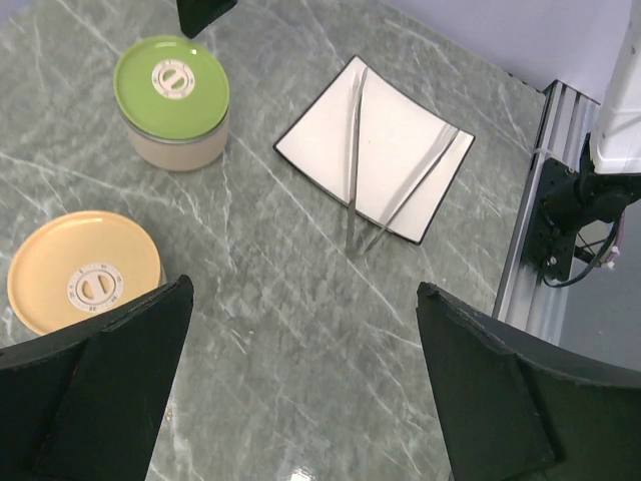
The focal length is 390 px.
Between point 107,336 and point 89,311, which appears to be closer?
point 107,336

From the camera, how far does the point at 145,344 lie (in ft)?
0.36

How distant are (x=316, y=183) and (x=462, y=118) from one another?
0.935 ft

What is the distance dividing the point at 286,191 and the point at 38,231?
257 mm

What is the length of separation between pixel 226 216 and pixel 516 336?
39.3 cm

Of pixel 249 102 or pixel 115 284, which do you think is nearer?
pixel 115 284

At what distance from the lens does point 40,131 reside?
435mm

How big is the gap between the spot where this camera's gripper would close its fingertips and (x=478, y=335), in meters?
0.07

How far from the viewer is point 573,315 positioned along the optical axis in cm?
51.9

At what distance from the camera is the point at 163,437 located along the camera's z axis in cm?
35.8

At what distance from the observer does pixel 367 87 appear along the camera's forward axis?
55.8 cm

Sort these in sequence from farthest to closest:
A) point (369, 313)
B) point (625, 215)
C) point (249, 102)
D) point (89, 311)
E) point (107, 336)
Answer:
point (625, 215)
point (249, 102)
point (369, 313)
point (89, 311)
point (107, 336)

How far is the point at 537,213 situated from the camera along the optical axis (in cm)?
55.5

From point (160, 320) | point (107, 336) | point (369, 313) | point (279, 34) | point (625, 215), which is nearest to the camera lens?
point (107, 336)

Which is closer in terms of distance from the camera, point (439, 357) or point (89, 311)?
point (439, 357)

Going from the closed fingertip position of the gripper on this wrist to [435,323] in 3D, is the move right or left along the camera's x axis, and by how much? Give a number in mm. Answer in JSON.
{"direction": "right", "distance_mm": 43}

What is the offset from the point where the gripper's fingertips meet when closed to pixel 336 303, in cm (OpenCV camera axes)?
(2.5, 5.0, 29.7)

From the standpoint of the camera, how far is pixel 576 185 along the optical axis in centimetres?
50.7

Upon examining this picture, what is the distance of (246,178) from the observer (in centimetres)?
47.6

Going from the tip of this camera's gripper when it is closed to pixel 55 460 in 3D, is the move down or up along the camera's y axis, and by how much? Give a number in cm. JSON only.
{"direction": "down", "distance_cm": 2.5}

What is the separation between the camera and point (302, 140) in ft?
1.62

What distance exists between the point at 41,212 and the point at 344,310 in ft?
1.11

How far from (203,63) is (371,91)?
24.1cm

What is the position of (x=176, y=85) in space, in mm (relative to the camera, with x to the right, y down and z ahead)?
(-151, -167, 414)

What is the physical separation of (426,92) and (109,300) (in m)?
0.52

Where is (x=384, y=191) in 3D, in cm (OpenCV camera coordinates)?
(8.3, -6.5, 49.9)

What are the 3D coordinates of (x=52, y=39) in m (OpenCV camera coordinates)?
(-0.331, -0.252, 0.481)
